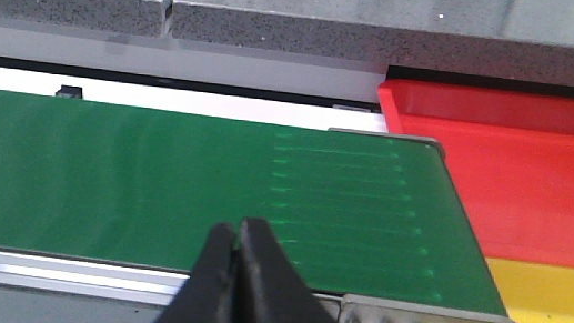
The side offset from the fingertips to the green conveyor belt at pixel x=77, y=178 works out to 0.09 metres to the left.
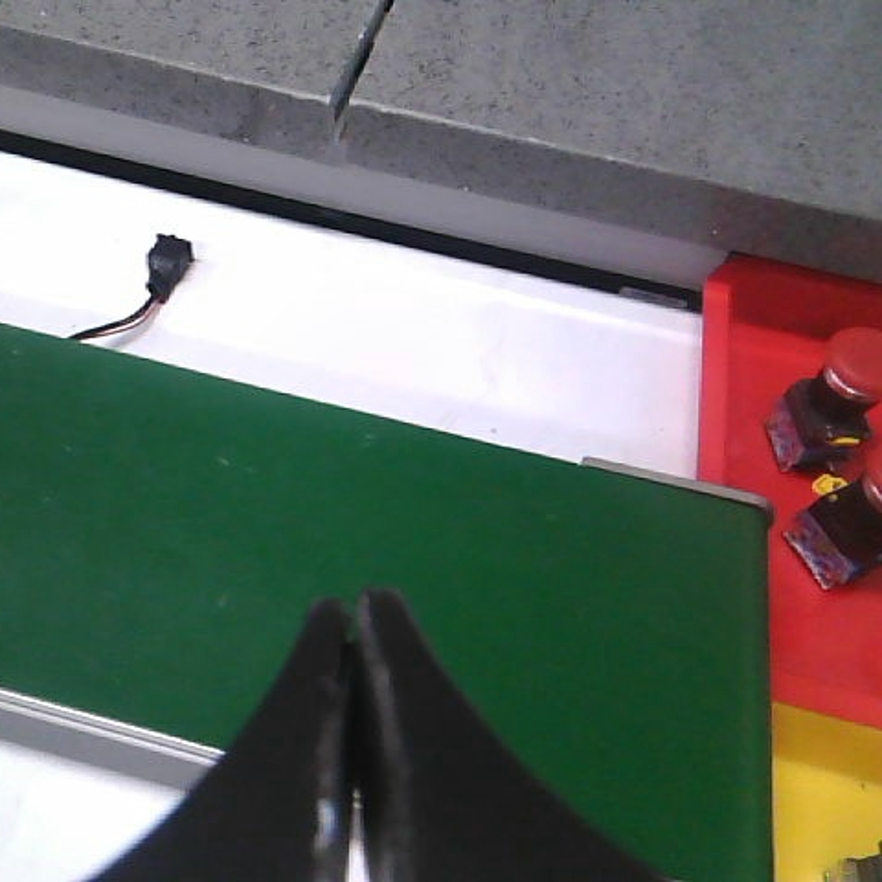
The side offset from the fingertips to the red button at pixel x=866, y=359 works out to 0.22 metres to the right.
